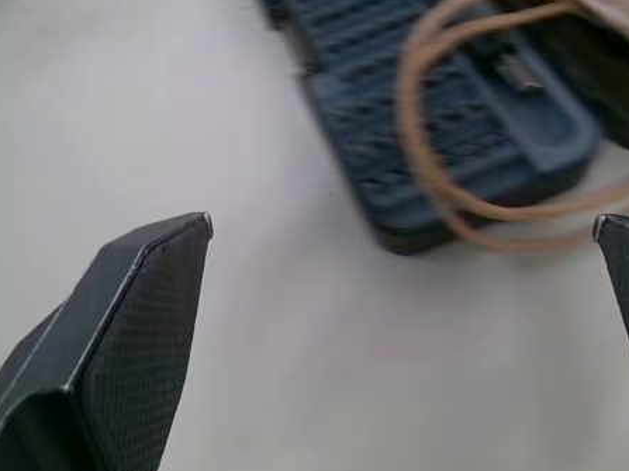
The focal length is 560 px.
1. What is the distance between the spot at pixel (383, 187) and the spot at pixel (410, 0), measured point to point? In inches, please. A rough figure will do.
approximately 3 inches
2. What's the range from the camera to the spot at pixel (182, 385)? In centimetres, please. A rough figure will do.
approximately 9 centimetres
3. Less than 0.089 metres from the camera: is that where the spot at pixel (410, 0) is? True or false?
false
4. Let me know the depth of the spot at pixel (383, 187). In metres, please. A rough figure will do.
approximately 0.17 metres
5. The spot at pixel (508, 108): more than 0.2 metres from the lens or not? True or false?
false
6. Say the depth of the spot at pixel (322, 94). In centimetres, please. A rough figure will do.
approximately 19 centimetres
